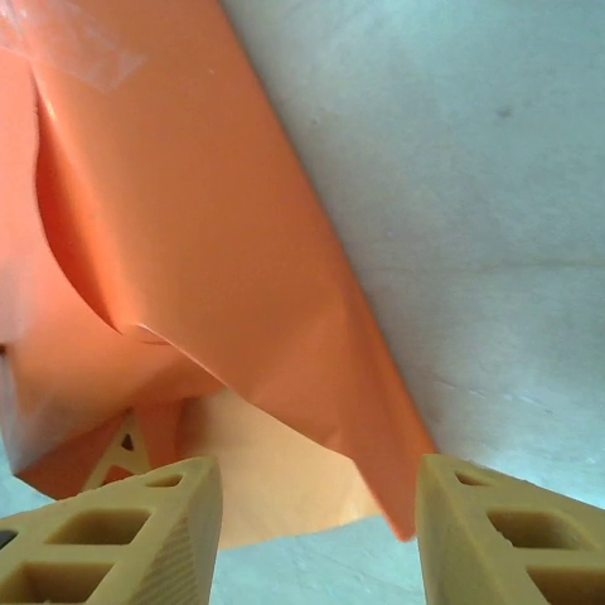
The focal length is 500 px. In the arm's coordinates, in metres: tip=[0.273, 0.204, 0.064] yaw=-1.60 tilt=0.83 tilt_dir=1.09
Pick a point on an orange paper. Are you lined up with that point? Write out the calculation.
Orange paper: at (148, 251)
Spot straight below the gripper: (461, 408)
Offset right in the picture ≈ -0.043 m
Offset up in the picture ≈ 0.042 m
Picture right, in the arm's axes = (cos(yaw), sin(yaw)) = (cos(-1.60), sin(-1.60)) = (-0.029, -1.000)
Picture up, in the arm's axes = (-sin(yaw), cos(yaw)) = (1.000, -0.029)
Move = offset right × picture right + offset up × picture up = -0.043 × (-0.029, -1.000) + 0.042 × (1.000, -0.029) = (0.043, 0.042) m
New position = tip + move = (0.273, 0.204) + (0.043, 0.042) = (0.316, 0.246) m
Distance to move = √(0.043² + 0.042²) = 0.060 m
Lined up (within 0.02 m)? 0.060 ≥ 0.02, so no
